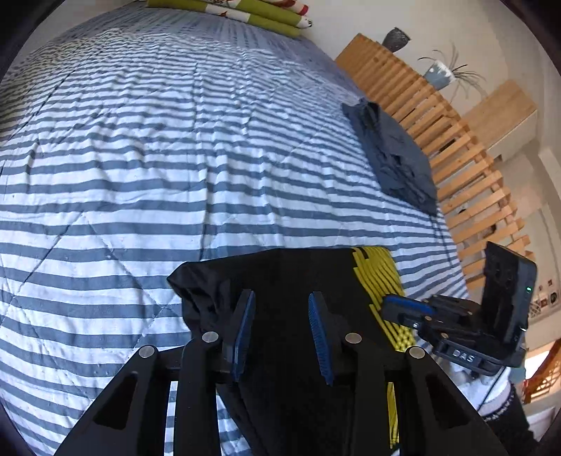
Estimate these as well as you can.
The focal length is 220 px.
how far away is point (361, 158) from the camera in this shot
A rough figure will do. 38 centimeters.
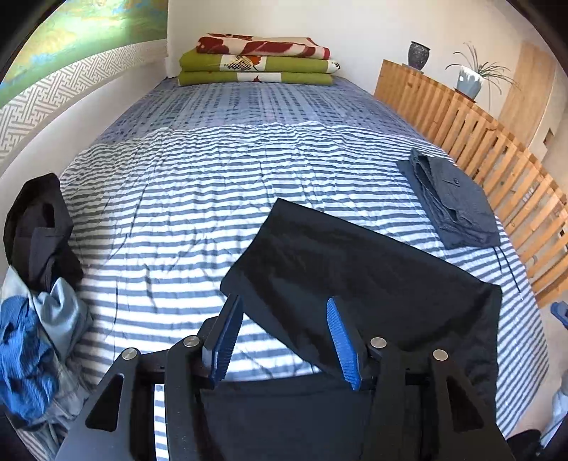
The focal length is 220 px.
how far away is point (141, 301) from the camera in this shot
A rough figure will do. 24 centimeters.
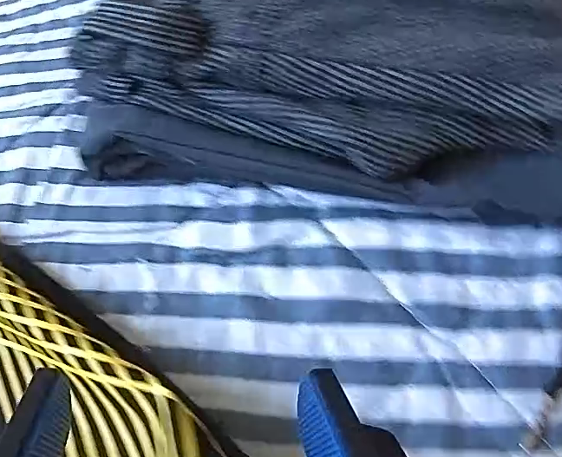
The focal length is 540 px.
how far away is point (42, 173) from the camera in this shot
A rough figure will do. 23 centimeters.
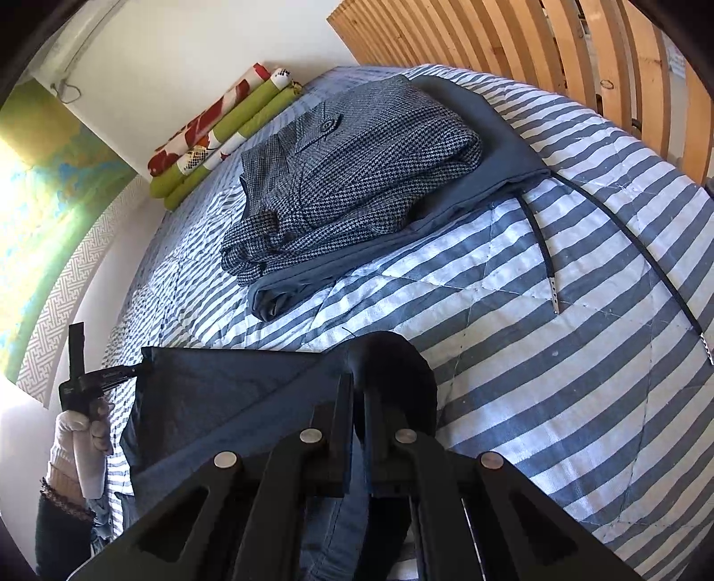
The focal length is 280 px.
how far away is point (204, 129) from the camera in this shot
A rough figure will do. 89 centimeters.
